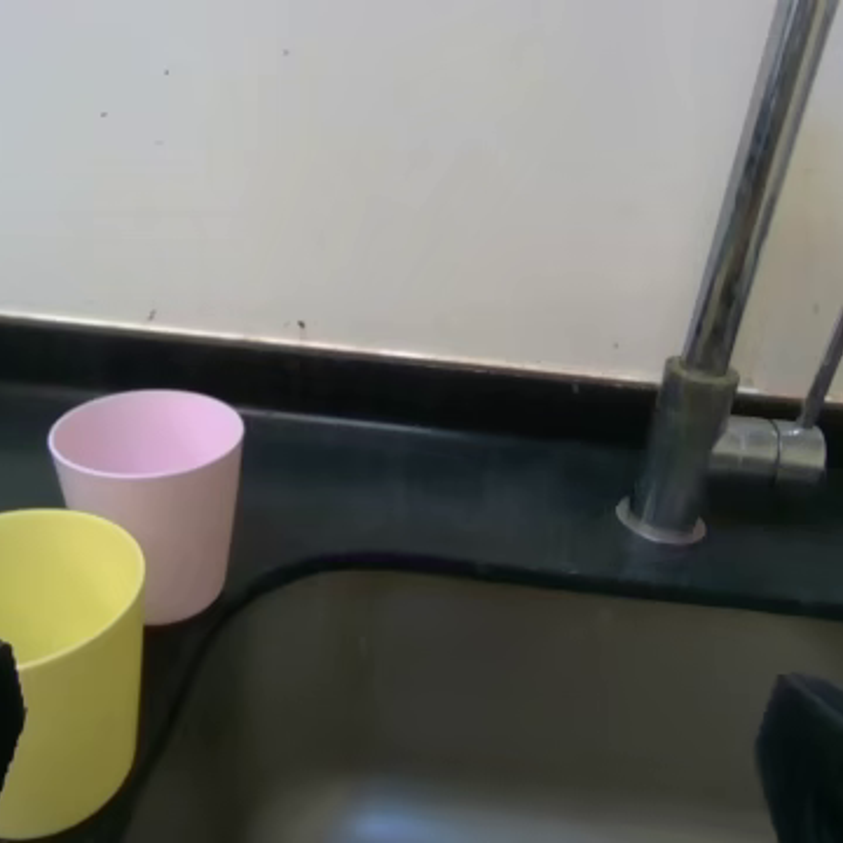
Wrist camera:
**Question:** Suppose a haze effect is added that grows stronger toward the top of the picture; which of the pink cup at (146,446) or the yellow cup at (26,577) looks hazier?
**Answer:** the pink cup

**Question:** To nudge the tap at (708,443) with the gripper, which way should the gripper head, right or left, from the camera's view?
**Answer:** right

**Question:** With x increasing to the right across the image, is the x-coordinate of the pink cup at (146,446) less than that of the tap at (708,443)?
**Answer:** yes

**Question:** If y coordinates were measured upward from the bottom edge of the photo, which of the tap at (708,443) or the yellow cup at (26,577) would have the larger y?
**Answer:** the tap

